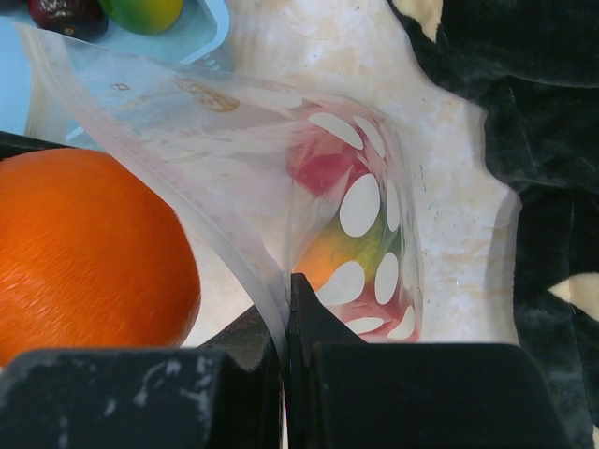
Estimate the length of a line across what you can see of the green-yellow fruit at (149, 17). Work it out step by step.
Actual size ≈ 5.0 cm
Opposite edges: (110, 17), (178, 17)
Size in pixels = 178 - 110 = 68 px
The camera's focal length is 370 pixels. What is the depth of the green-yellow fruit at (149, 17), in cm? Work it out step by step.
Distance = focal length · actual size / size in pixels = 370 · 5.0 / 68 = 27.2 cm
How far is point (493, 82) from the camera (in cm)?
28.3
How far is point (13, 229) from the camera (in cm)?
8.4
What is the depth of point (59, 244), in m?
0.087
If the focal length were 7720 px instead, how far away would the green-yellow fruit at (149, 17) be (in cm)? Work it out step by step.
Distance = focal length · actual size / size in pixels = 7720 · 5.0 / 68 = 567.6 cm
